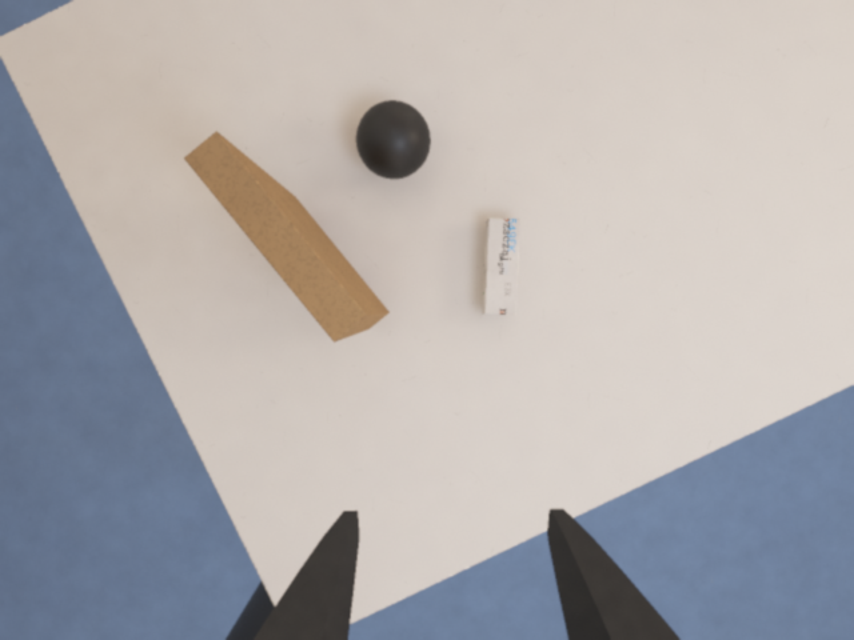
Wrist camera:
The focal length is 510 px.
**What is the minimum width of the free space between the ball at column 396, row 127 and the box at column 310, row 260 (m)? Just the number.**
0.058

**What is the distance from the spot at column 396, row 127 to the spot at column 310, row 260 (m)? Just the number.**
0.150

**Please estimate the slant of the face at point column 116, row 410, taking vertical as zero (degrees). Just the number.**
90

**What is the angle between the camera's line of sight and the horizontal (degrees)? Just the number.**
89

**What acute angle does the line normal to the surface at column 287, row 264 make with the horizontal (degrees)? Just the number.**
90

